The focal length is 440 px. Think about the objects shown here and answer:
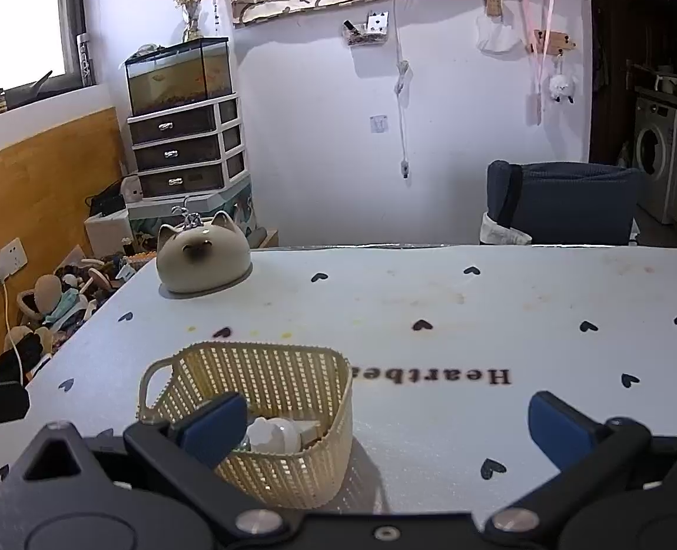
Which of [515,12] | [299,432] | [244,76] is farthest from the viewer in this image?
[244,76]

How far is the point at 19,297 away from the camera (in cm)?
106.0

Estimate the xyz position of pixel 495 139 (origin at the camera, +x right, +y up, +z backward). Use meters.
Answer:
(0.498, 0.445, -1.307)

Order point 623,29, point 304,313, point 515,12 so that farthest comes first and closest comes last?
point 623,29
point 515,12
point 304,313

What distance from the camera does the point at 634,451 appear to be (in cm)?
6.5

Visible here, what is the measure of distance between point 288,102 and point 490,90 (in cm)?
66.7

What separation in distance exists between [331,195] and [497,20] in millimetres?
818

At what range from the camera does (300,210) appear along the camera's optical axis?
5.180 ft

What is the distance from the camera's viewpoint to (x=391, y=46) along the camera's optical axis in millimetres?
1239

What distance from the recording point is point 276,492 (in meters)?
0.338

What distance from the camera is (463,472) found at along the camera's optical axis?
1.251ft

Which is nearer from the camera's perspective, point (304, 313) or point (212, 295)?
point (304, 313)

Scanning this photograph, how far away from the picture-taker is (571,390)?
447 mm

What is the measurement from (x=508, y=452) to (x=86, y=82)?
1.842 m

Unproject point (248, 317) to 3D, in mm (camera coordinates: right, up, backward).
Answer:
(-144, -66, -685)

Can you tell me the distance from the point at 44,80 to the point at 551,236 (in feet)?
5.570

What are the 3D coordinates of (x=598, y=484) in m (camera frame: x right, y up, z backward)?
(0.043, -0.036, -0.058)

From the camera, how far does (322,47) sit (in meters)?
1.284

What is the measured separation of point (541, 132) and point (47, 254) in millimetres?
1677

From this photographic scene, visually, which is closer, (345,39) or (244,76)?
(345,39)

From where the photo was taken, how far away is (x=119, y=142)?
62.13 inches

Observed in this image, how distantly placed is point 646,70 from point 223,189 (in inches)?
122.26

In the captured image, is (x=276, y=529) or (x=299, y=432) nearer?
(x=276, y=529)
